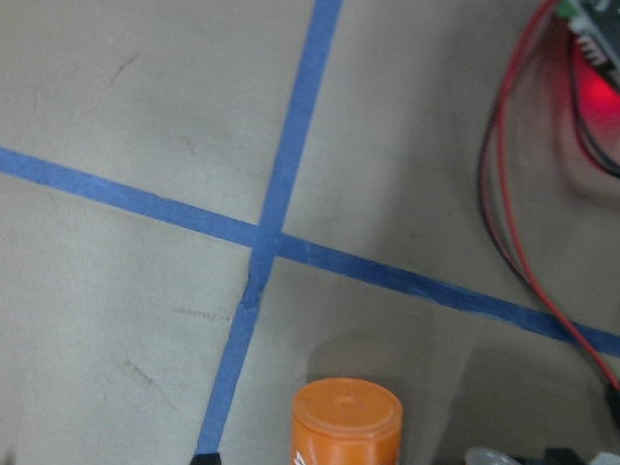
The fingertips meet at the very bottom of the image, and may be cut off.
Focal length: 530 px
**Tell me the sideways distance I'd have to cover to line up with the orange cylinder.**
Probably 9 millimetres left.

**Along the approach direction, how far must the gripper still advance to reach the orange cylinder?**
45 millimetres along the approach axis.

